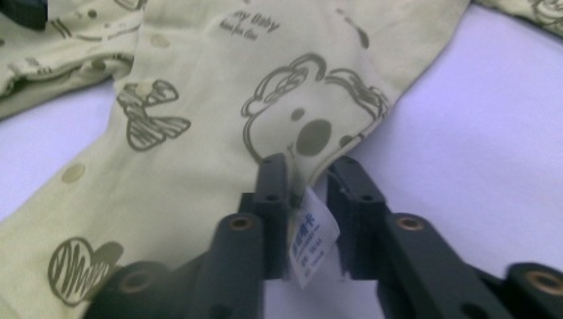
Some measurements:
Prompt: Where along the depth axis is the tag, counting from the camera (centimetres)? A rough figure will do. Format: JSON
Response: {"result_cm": 8}

